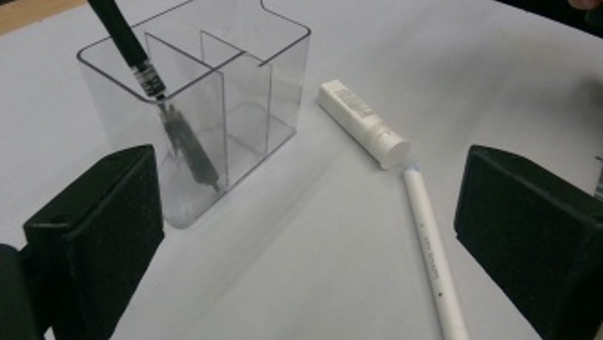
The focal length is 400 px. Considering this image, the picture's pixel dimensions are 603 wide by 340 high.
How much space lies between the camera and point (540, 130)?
1.144 feet

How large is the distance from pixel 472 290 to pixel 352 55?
0.253 meters

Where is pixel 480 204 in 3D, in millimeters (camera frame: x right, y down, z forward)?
(43, 8, 97)

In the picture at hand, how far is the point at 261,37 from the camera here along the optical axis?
27.8cm

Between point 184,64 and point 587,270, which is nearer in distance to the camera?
point 587,270

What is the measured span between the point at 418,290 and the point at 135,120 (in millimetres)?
184

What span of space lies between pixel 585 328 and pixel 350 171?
0.219m

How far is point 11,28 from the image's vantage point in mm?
406

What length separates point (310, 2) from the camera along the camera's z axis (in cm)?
46.8

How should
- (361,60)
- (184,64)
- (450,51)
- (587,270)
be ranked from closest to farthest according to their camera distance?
1. (587,270)
2. (184,64)
3. (361,60)
4. (450,51)

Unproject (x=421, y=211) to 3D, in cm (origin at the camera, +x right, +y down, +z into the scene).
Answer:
(7.8, 2.8, 26.2)

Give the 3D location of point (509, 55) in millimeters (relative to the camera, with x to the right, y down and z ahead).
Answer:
(217, -120, 428)

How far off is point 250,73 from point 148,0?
293 mm

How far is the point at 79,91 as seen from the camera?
0.324 metres

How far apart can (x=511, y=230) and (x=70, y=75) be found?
0.365 meters

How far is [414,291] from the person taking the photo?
234 mm

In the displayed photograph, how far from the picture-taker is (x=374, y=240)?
0.255 meters

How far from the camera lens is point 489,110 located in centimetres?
36.1

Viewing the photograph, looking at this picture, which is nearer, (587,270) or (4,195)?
(587,270)

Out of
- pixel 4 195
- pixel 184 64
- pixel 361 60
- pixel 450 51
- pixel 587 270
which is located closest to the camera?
pixel 587 270

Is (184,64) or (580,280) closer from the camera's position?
(580,280)

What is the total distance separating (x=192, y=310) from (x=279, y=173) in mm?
114

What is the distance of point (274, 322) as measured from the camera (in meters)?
0.213
